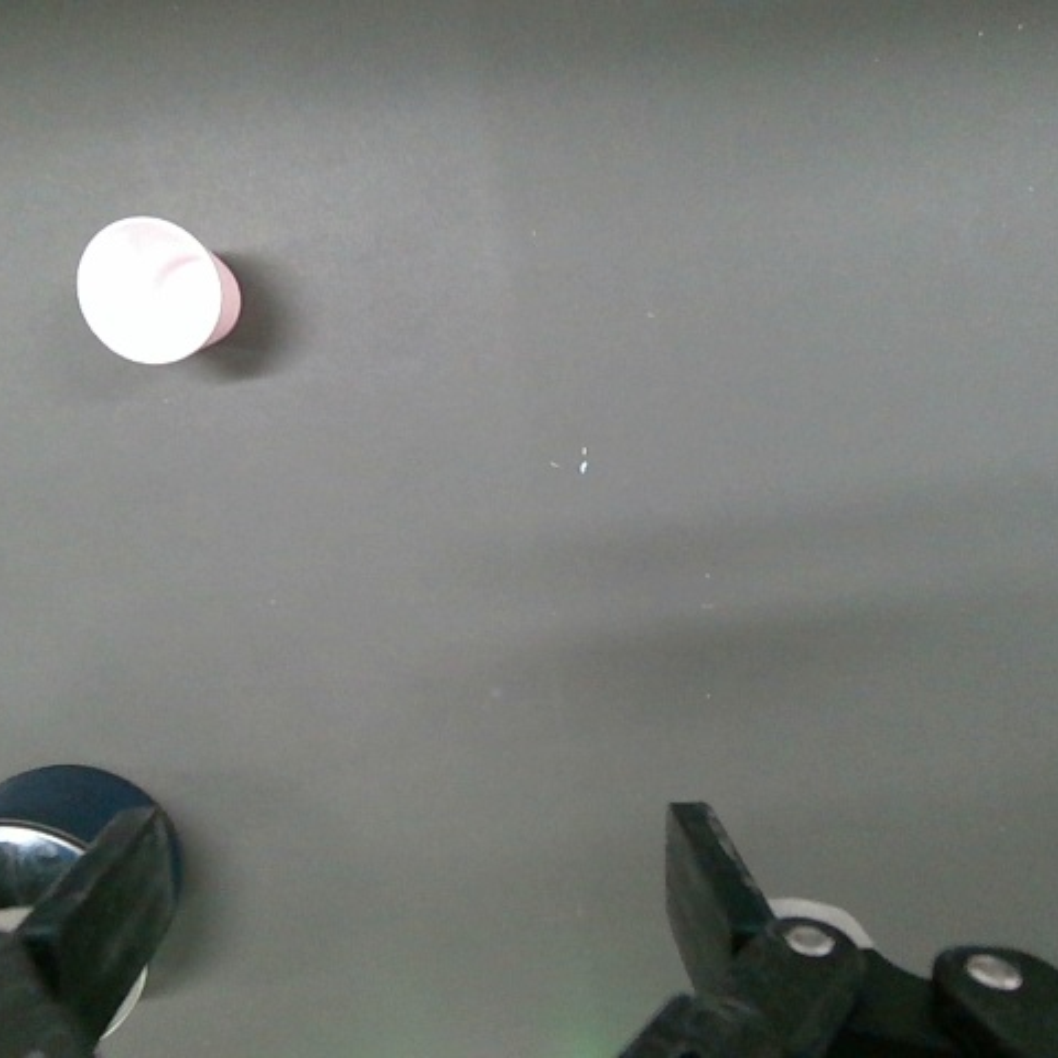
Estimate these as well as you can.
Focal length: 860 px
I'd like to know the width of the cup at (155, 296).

Roughly 78 mm.

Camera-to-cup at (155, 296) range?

456 mm from the camera.

